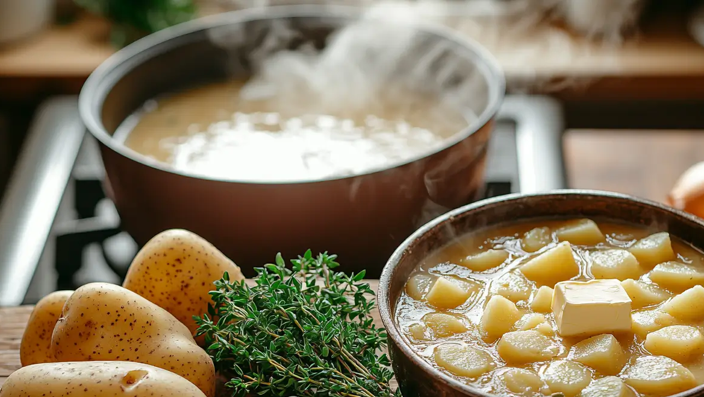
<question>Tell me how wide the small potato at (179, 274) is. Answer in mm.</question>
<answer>65 mm</answer>
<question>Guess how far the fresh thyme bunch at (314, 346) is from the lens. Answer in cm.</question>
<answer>73.4 cm</answer>
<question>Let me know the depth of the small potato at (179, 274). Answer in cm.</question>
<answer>75.1 cm</answer>
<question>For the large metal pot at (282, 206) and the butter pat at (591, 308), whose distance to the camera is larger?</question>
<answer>the large metal pot</answer>
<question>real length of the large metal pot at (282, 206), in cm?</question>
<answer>24.8 cm</answer>
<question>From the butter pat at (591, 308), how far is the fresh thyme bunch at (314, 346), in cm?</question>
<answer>15.9 cm</answer>
